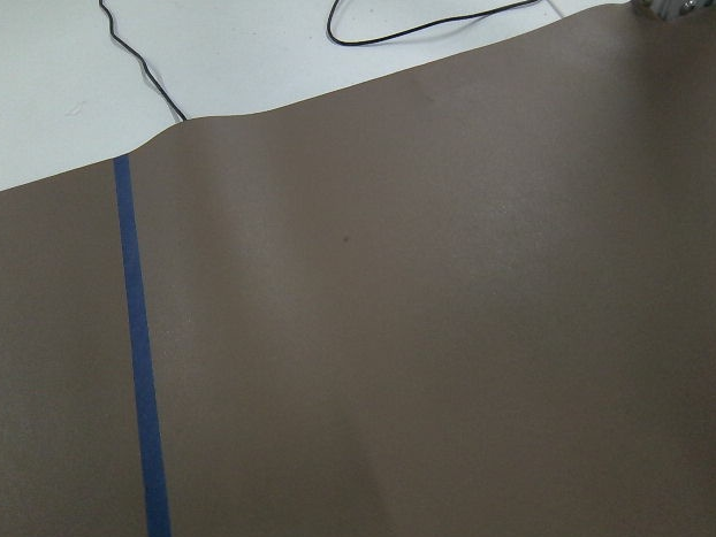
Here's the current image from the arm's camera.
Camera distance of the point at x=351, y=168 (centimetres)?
32.4 cm

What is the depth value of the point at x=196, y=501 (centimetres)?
23.7 cm

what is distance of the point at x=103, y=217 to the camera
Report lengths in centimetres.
32.5 cm

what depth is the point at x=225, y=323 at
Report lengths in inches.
11.0 in

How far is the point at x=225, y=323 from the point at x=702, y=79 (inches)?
12.7 in

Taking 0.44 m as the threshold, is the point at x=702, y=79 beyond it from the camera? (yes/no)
no

